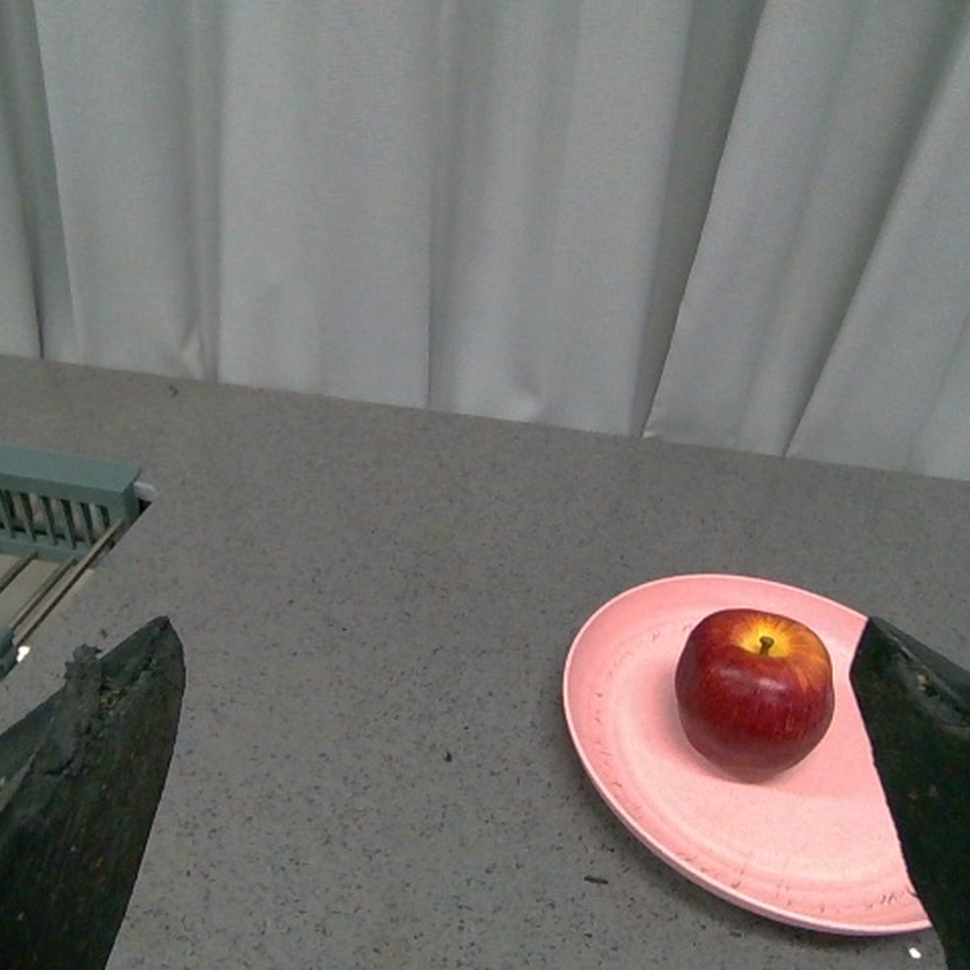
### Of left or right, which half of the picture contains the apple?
Right

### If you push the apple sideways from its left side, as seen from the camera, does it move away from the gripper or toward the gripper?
Away from the gripper

